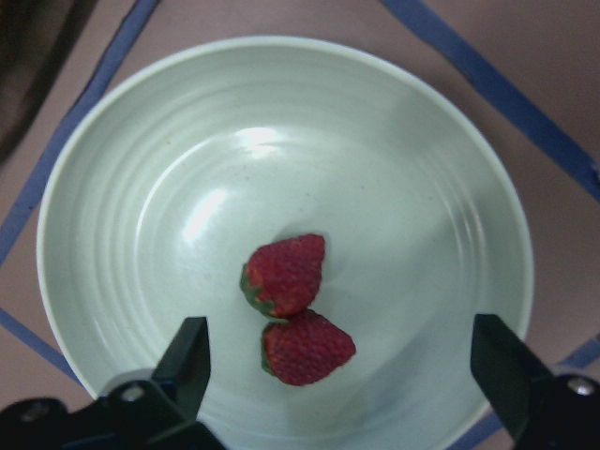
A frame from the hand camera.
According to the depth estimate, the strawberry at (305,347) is 0.173 meters from the camera.
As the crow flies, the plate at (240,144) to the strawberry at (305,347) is 0.084 meters.
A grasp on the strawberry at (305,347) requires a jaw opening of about 0.036 meters.
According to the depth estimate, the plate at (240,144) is 0.174 meters from the camera.
